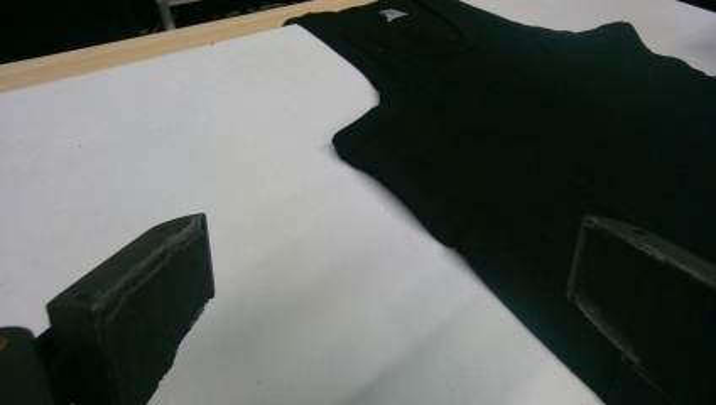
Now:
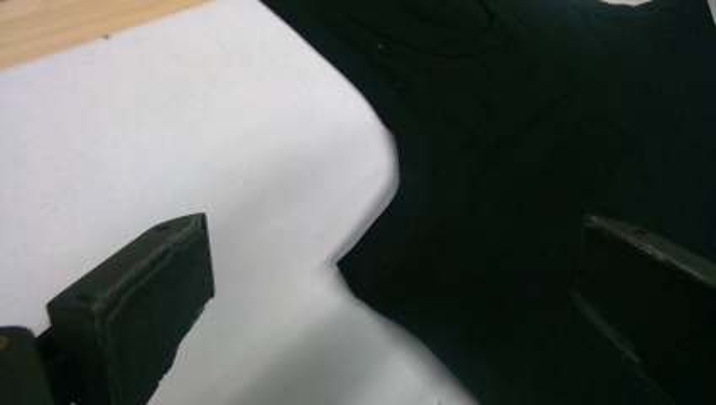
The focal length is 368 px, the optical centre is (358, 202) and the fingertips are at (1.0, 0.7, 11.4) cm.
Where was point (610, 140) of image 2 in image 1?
[535, 102]
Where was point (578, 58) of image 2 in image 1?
[522, 59]
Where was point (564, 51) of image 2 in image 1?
[513, 55]
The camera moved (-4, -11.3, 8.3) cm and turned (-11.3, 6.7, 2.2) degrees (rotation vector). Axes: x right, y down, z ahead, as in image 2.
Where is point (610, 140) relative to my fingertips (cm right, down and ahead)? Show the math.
Same point in image 1: (535, 102)
Lens distortion: small
With the camera's turn undone = (535, 102) rotated by (11.3, -6.7, -2.2) degrees = (490, 19)
Disparity in y = 19 - 140 = -121 px
Pixels from centre = 19 - 202 = -183 px
Depth = (focal length * move down - pixels from centre * move ahead) / disparity = (368 * (-11.3) - (-183) * 8.3) / (-121) = (-4158.4 - (-1518.9)) / (-121) = -2639.5 / (-121) = 21.8 cm
Right of the camera ≈ 15.1 cm
Down from the camera ≈ -3.7 cm
From the fingertips = (right, down, depth) - fingertips = (15.1, -3.7, 21.8) - (1.0, 0.7, 11.4) = (14.1, -4.4, 10.4) cm
If I closed now, would that point be between the fingertips? no
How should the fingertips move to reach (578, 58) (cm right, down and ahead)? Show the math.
Same point in image 1: (522, 59)
Lens distortion: small
With the camera's turn undone = (522, 59) rotated by (11.3, -6.7, -2.2) degrees = (479, -30)
Disparity in x = 479 - 578 = -99 px
Pixels from centre = 479 - 358 = 121 px
Depth = (focal length * move right - pixels from centre * move ahead) / disparity = (368 * (-4) - 121 * 8.3) / (-99) = (-1472 - 1004.3) / (-99) = -2476.3 / (-99) = 25.0 cm
Right of the camera ≈ 15.2 cm
Down from the camera ≈ -9.9 cm
From the fingertips = (right, down, depth) - fingertips = (15.2, -9.9, 25.0) - (1.0, 0.7, 11.4) = (14.2, -10.6, 13.6) cm
If I closed now, would that point be between the fingertips? no
